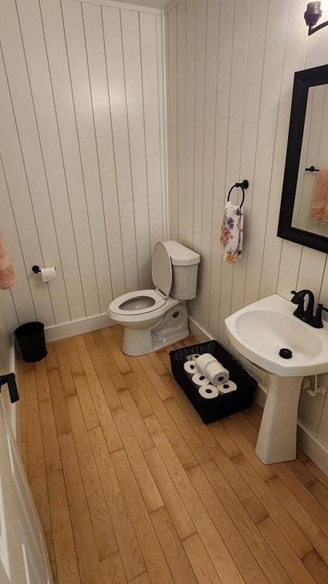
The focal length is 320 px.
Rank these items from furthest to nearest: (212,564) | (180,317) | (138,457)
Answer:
(180,317) → (138,457) → (212,564)

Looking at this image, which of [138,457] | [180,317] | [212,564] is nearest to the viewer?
[212,564]

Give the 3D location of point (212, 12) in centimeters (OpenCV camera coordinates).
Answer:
(27, -156, 169)

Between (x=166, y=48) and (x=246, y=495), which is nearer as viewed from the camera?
(x=246, y=495)

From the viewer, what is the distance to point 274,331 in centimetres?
163

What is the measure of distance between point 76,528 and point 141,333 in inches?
49.3

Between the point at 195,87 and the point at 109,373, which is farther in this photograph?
the point at 109,373

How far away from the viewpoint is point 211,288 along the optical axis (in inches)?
92.5

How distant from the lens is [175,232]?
107 inches

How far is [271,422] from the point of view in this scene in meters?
1.62

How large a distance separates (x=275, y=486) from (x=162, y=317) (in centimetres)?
128

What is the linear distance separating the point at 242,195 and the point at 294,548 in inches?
65.8

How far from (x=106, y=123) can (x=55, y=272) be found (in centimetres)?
117

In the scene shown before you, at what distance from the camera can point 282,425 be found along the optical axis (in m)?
1.64

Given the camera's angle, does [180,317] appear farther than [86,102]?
Yes

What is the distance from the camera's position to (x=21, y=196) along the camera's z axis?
225 cm

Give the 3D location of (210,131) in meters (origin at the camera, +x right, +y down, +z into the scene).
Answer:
(0.29, -1.00, 1.94)

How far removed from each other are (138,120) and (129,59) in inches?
15.3

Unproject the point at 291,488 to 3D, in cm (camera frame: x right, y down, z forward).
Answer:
(62, 95, 163)

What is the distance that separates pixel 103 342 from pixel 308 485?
1726 millimetres

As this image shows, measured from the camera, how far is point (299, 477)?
1675mm

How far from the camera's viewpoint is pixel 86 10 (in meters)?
1.96

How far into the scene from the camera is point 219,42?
169 centimetres
